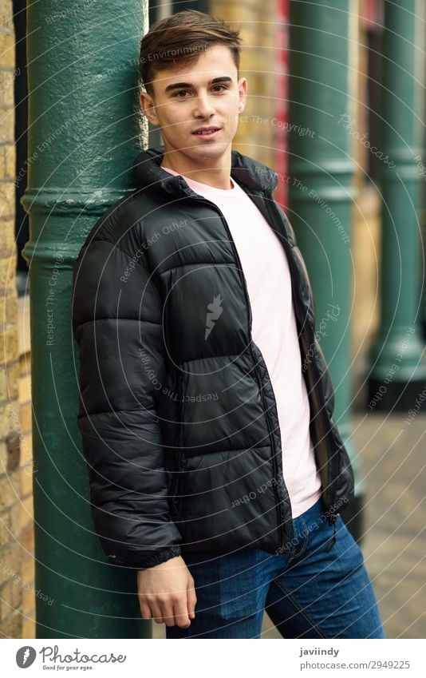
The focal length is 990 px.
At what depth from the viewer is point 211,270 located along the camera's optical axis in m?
2.22

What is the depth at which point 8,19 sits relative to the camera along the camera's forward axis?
3.06m

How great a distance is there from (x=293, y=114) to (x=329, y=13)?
0.52 m

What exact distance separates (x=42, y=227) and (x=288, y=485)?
84cm

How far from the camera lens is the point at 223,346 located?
222 centimetres

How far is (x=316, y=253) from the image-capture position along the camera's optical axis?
4.89 metres

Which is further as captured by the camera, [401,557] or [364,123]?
[364,123]

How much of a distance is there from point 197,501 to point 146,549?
0.17 metres

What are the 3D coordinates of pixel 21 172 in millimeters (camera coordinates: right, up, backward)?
(-774, 673, -4012)

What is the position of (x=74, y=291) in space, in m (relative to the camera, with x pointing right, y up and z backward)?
(-0.30, 0.10, -2.17)

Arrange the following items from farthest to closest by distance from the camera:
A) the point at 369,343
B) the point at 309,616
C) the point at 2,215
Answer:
the point at 369,343, the point at 2,215, the point at 309,616

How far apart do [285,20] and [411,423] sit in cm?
351

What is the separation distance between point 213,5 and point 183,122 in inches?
181

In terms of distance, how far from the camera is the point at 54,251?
2242mm

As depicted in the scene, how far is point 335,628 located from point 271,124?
227 inches

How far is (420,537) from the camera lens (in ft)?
18.0

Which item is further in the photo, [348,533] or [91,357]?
[348,533]

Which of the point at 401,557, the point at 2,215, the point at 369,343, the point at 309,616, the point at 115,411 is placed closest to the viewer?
the point at 115,411

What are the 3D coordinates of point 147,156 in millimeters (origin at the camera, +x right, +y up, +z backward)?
(-149, 416, -2275)

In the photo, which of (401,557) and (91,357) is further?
(401,557)

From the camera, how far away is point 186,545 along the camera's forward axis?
87.4 inches

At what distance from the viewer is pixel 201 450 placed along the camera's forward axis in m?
2.21

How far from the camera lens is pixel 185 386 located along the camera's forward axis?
2.18 meters
